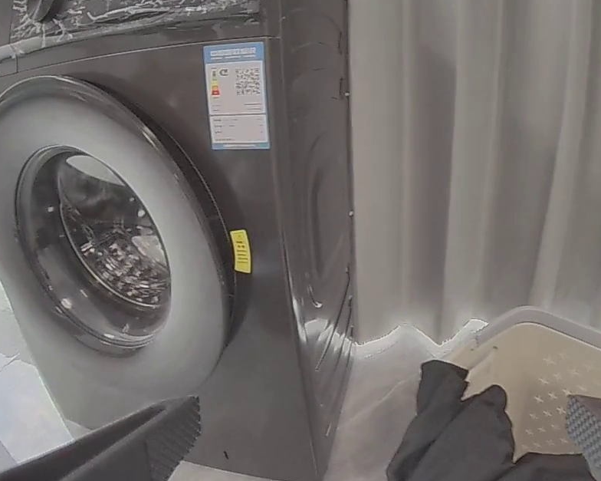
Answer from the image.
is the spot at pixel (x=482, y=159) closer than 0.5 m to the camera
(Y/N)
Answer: N
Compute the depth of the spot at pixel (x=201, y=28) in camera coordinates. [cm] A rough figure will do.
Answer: 38 cm
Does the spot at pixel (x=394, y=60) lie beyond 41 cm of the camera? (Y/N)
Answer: Y
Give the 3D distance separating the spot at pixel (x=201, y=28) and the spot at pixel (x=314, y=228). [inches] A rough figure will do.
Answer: 12 in
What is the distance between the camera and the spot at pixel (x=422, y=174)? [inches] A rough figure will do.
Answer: 33 in
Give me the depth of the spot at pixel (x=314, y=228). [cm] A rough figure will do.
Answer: 56 cm
